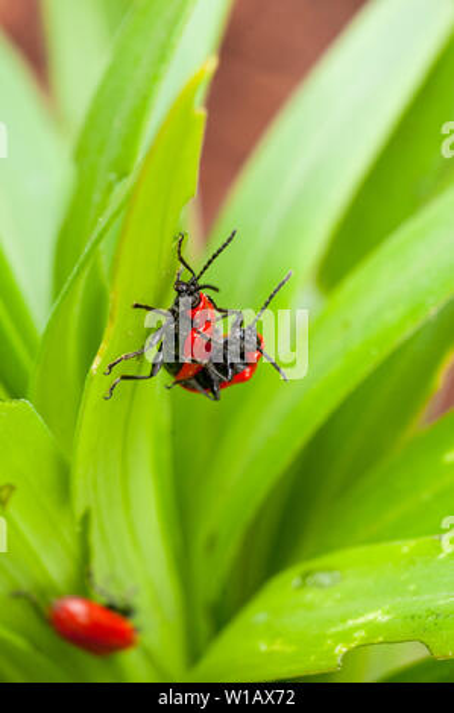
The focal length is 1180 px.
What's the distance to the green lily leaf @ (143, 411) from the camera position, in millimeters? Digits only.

79

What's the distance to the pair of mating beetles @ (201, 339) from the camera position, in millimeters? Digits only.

77

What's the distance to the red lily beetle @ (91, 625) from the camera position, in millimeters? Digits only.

85

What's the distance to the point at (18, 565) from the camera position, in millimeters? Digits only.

82

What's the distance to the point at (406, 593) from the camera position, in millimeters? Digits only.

76

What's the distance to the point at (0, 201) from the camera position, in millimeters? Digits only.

108

